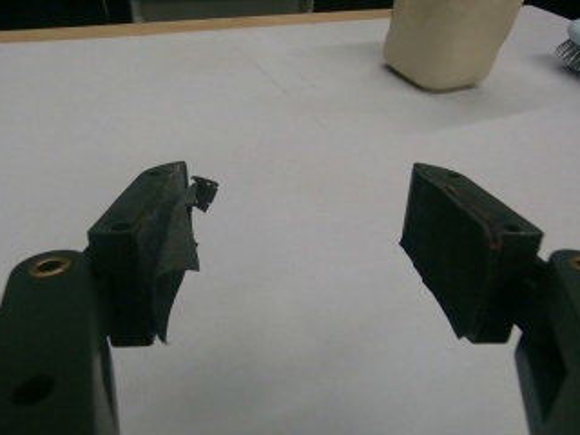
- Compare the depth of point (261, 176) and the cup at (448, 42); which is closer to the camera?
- Point (261, 176)
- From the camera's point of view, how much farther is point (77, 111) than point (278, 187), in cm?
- About 3.9 centimetres
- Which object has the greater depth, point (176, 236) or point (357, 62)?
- Point (357, 62)
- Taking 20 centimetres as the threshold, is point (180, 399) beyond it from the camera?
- No
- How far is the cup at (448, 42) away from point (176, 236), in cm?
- About 30.5 centimetres
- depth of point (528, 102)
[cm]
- About 36.3 centimetres
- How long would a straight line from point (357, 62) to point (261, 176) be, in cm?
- About 22.1 centimetres
